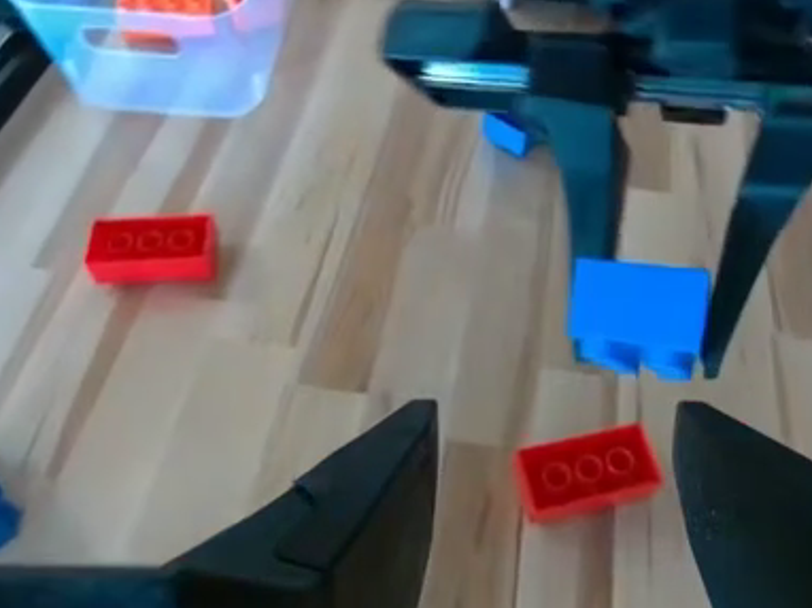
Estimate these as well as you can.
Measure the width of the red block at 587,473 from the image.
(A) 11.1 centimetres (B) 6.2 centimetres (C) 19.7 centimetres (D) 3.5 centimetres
(D) 3.5 centimetres
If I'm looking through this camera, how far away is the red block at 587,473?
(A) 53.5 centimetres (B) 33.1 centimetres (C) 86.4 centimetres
(B) 33.1 centimetres
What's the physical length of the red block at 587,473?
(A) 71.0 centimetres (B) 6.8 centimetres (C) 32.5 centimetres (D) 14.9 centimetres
(B) 6.8 centimetres
